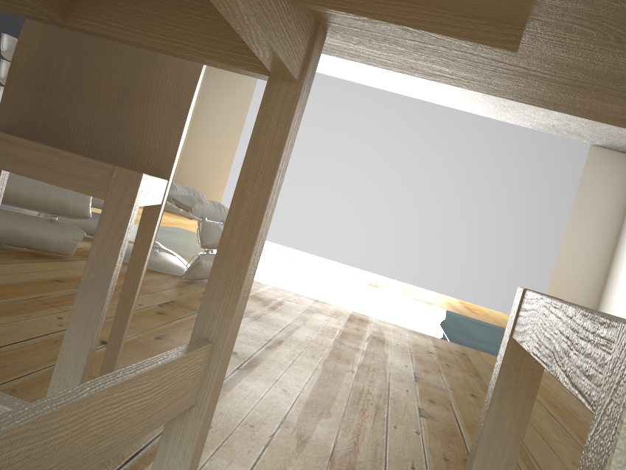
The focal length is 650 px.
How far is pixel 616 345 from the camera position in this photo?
33cm

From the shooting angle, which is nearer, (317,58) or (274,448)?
(317,58)

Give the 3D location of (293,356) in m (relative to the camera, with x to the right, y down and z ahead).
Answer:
(-0.06, 0.40, 2.16)

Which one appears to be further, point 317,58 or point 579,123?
point 579,123

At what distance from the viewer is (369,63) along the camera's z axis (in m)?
1.08

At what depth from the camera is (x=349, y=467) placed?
130cm

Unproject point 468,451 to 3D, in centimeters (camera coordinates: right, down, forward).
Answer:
(39, 54, 167)

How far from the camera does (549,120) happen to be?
26.2 ft

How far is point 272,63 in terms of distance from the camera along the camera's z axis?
86 cm

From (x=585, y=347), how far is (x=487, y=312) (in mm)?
7650

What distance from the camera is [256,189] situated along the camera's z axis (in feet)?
3.10

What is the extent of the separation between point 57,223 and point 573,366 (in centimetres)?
253

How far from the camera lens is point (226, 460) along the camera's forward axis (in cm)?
115

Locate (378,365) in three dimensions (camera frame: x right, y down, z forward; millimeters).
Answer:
(242, 482, 2439)

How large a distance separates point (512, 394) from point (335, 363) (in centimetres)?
163

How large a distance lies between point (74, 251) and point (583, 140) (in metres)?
7.42

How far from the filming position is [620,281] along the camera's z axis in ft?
26.3

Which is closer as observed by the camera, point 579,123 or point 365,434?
point 365,434

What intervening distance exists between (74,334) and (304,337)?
1700 millimetres

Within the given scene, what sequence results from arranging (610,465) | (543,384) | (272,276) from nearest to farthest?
(610,465) < (543,384) < (272,276)

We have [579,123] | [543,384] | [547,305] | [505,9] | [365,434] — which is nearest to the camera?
[547,305]

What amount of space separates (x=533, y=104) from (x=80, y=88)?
0.84m

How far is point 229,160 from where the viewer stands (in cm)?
915
